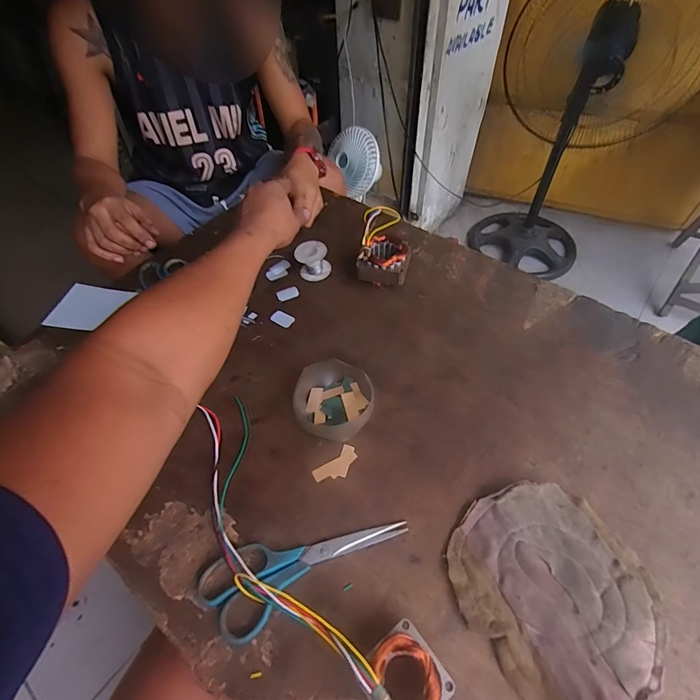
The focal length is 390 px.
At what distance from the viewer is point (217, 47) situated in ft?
2.544

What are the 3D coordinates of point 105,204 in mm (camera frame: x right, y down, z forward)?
(-348, -207, 556)

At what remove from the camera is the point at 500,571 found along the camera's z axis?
36.8 cm

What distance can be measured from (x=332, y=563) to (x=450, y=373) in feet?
0.893

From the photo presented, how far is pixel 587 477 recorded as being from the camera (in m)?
0.428

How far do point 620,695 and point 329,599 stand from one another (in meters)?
0.248

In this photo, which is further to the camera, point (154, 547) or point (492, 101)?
point (492, 101)

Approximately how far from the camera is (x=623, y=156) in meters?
1.560

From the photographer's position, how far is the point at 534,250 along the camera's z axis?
157.7 centimetres

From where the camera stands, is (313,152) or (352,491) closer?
(352,491)

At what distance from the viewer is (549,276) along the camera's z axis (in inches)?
59.93

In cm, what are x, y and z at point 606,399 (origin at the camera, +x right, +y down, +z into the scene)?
(32.0, 6.2, 48.8)

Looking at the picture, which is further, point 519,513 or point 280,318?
point 280,318

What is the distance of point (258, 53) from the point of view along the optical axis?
0.795m

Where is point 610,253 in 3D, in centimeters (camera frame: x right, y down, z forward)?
(112.6, -41.8, 169.1)

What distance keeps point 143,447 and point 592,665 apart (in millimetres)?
402

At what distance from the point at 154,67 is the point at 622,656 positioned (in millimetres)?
1113

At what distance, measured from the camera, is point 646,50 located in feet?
3.321

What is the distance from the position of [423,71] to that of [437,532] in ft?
4.176

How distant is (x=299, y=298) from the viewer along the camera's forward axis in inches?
24.13

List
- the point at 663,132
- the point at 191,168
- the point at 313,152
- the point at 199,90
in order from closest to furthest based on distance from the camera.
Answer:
the point at 313,152 → the point at 199,90 → the point at 191,168 → the point at 663,132

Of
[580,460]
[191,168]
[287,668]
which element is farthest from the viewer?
[191,168]

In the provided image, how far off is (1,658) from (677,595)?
504 mm
